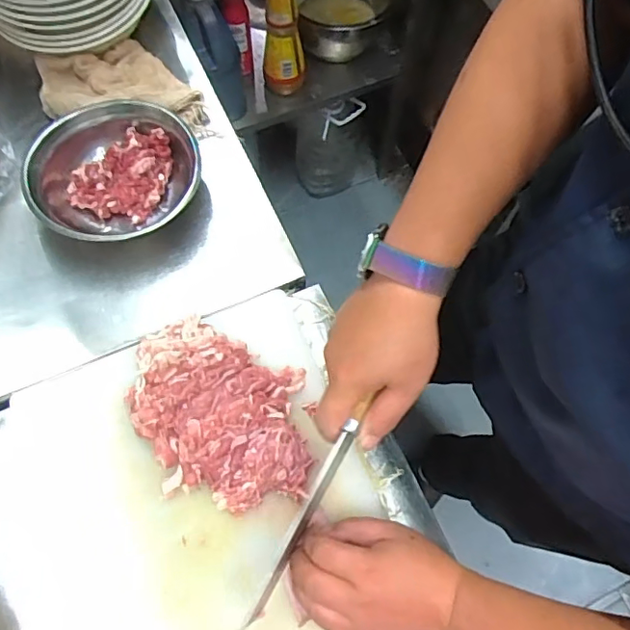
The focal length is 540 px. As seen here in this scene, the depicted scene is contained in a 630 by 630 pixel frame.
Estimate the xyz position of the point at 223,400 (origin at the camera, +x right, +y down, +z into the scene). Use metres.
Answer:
(-0.082, 0.077, 0.486)

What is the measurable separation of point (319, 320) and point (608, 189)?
334 mm

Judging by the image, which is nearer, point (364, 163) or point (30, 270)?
point (30, 270)

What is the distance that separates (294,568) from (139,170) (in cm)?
42.0

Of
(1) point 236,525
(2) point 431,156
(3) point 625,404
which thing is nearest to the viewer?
(3) point 625,404

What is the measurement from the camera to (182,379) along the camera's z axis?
0.486m

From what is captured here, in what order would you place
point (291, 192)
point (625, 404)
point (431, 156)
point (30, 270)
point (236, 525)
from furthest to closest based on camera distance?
point (291, 192)
point (30, 270)
point (236, 525)
point (431, 156)
point (625, 404)

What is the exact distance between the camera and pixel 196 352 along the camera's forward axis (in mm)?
504

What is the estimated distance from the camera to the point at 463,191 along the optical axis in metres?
0.358

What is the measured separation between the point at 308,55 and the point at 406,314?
93.2 cm

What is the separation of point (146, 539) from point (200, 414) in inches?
4.67

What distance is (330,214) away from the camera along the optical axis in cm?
148.4

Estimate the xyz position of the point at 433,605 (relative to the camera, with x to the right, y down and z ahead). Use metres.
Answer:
(0.092, 0.224, 0.415)

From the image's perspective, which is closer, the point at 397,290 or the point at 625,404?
the point at 625,404

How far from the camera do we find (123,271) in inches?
22.18

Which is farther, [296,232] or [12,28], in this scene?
[296,232]

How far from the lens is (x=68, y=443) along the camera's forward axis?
50.1 centimetres

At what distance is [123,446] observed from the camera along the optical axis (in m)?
0.492

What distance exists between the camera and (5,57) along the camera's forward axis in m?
0.646

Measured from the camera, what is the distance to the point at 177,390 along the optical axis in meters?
0.481

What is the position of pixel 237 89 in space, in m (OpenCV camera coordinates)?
(-0.151, -0.439, 1.045)

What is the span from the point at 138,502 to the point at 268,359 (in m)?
0.174

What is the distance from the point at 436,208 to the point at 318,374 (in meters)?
0.225
